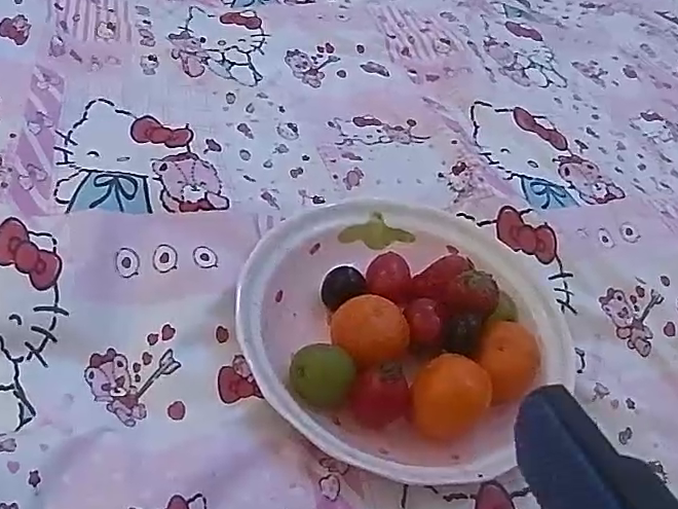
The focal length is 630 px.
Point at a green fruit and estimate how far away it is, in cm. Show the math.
Location: (323, 371)
Edges: (291, 360), (350, 391)
Size in the image = √((350 − 291)² + (391 − 360)²) = 67 px
Physical size ≈ 3.4 cm
Depth = focal length × physical size ÷ size in the image = 630 × 3.4 ÷ 67 = 32.0 cm
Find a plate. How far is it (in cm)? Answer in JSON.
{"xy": [269, 369], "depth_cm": 30.6}
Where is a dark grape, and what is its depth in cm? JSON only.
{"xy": [343, 284], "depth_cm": 35.6}
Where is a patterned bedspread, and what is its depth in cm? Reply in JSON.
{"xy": [346, 60], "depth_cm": 57.5}
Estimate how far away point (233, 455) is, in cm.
27.3
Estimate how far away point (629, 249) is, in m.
0.40
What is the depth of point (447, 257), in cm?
37.4
